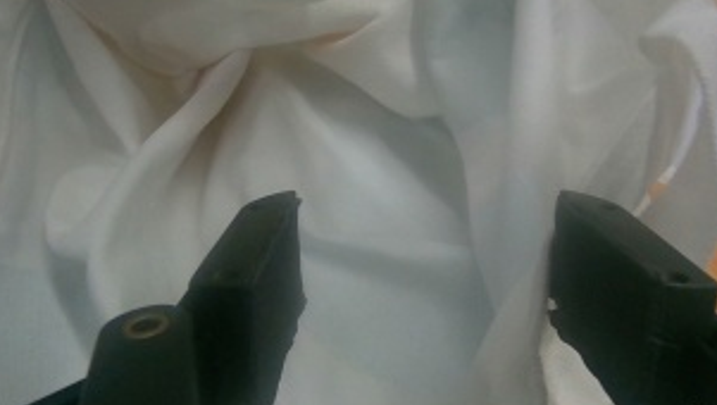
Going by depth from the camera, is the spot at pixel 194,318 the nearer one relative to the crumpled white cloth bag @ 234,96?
Yes
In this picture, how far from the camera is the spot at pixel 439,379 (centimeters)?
Approx. 17 cm
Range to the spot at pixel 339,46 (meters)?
Approx. 0.23 m
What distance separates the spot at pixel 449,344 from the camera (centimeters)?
Approx. 17 cm
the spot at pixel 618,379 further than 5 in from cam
No
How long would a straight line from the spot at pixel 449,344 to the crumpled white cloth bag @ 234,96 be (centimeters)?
Approx. 14 cm
